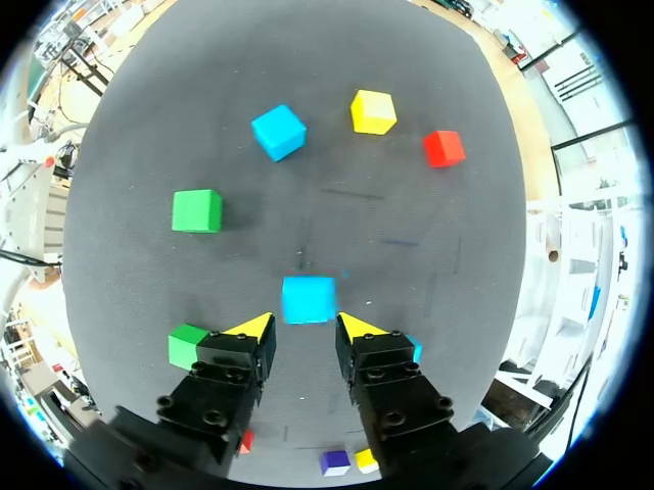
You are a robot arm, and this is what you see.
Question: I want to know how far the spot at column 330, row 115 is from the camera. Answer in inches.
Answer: It's 7.1 in away.

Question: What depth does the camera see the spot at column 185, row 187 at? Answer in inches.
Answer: 6.5 in.

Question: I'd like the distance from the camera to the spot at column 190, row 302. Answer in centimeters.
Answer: Its depth is about 16.3 cm.

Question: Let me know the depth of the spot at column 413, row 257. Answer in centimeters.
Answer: Roughly 18.6 cm.

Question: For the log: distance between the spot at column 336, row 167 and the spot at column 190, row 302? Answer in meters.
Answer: Somewhere around 0.175 m.

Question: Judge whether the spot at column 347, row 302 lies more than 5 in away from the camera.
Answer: yes

